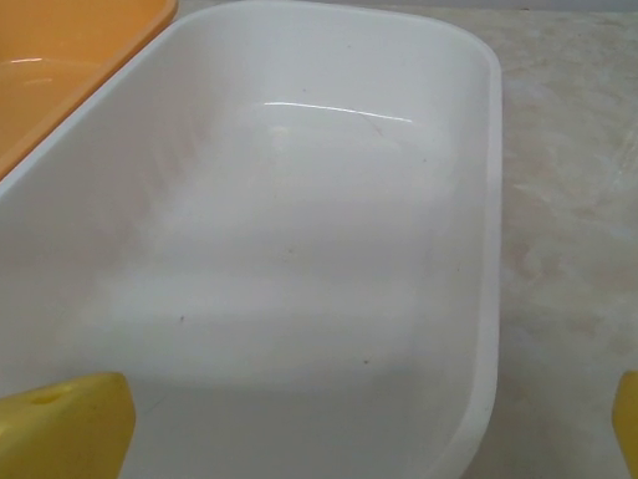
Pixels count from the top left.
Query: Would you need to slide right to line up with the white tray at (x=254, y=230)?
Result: no
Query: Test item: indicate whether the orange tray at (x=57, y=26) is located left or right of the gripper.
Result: left
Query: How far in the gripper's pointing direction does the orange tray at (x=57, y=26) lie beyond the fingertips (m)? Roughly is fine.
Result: about 0.26m
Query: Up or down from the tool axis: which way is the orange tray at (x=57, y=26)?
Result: up
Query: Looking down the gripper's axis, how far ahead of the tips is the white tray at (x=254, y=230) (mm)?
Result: about 136mm
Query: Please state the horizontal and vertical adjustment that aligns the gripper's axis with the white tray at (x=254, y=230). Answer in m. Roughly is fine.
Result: 0.06m left, 0.04m down
